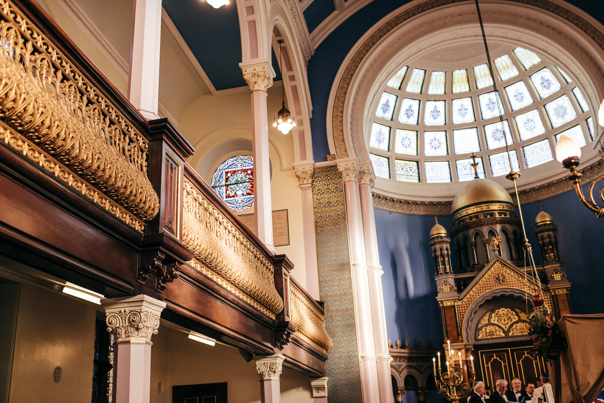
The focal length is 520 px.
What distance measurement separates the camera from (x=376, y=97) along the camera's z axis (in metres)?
14.4

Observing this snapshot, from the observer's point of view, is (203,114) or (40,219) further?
(203,114)

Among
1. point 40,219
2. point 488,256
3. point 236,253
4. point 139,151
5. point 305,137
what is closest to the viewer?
point 40,219

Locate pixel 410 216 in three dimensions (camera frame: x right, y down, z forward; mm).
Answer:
(3739, 506, 18016)

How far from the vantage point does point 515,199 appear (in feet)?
59.5

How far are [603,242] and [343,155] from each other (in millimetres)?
8444

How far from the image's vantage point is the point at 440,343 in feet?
53.7

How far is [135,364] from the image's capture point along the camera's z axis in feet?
11.9

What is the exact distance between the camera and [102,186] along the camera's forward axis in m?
3.38

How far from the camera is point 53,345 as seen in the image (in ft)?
24.3

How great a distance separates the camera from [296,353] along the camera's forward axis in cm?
861

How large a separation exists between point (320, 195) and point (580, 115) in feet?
31.2

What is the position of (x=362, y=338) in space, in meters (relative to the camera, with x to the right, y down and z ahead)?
(1.33, 3.02, 11.54)

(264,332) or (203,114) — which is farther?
(203,114)

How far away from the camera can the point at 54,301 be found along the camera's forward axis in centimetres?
759

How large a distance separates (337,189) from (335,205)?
0.41m

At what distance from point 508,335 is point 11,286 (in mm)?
12767

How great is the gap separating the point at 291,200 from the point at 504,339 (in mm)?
7359

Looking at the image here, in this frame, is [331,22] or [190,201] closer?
[190,201]

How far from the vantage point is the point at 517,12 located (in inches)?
523

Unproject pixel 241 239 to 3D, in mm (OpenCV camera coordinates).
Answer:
(-712, 454, 6195)

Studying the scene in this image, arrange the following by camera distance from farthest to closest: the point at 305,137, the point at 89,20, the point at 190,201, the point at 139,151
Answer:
1. the point at 305,137
2. the point at 89,20
3. the point at 190,201
4. the point at 139,151

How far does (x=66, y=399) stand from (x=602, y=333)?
269 inches
